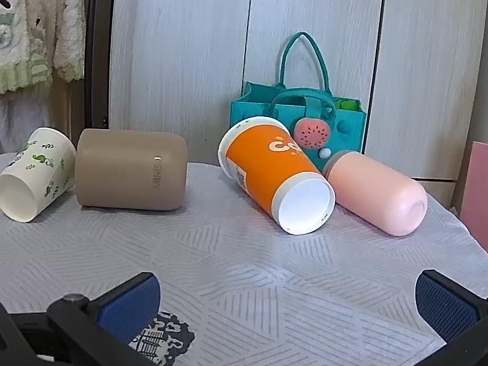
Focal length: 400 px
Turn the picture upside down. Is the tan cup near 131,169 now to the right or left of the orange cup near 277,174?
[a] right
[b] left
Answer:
[a]
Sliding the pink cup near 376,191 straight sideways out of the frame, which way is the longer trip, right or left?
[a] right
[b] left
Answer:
[b]
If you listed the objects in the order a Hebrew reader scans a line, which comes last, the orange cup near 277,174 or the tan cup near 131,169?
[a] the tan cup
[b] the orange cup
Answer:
[a]
